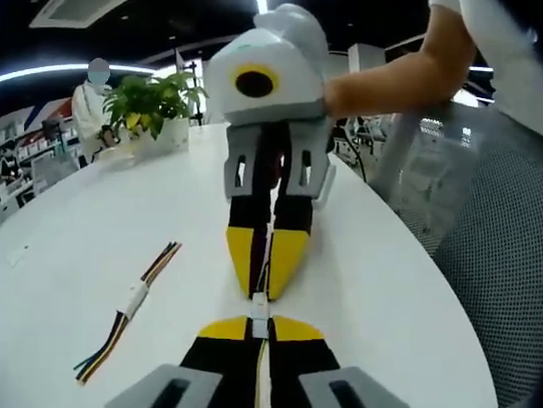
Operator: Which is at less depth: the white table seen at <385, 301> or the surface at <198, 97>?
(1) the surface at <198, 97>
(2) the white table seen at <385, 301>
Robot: (2)
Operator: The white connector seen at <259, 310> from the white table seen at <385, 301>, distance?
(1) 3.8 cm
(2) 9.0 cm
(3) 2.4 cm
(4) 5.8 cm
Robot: (2)
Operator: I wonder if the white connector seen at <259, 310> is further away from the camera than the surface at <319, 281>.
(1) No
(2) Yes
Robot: (1)
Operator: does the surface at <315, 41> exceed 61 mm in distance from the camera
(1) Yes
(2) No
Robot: (1)
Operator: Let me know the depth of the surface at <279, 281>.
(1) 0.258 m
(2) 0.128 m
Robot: (2)
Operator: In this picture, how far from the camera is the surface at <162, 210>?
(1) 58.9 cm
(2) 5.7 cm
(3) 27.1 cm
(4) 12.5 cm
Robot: (3)
